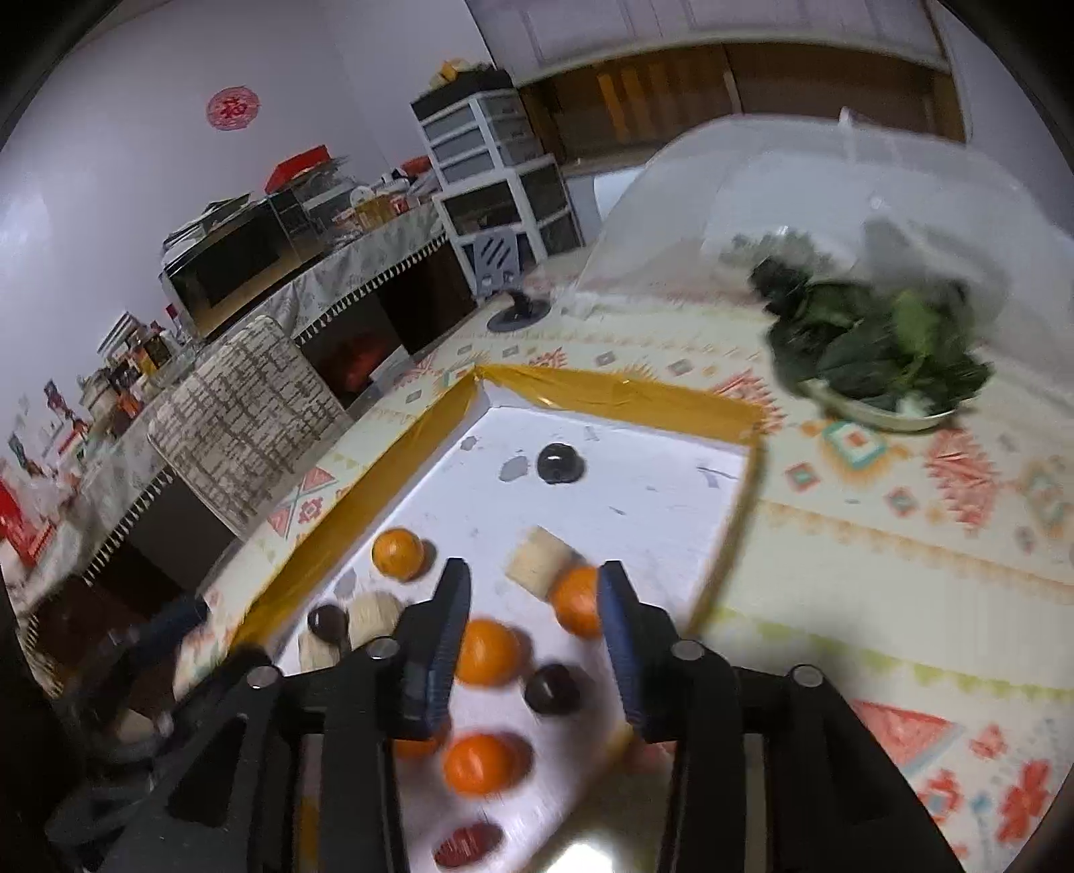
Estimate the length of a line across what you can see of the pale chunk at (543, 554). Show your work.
Physical size ~ 3.0 cm
Opposite edges: (522, 587), (556, 537)
Size in the image = sqrt((556 - 522)**2 + (587 - 537)**2) = 60 px
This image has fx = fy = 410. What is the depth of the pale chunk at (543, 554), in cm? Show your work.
Distance = focal length * physical size / size in the image = 410 * 3.0 / 60 = 20.5 cm
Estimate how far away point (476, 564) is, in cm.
24.3
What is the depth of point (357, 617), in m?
0.20
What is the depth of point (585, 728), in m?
0.16
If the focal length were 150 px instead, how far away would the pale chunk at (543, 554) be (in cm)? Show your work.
Distance = focal length * physical size / size in the image = 150 * 3.0 / 60 = 7.5 cm
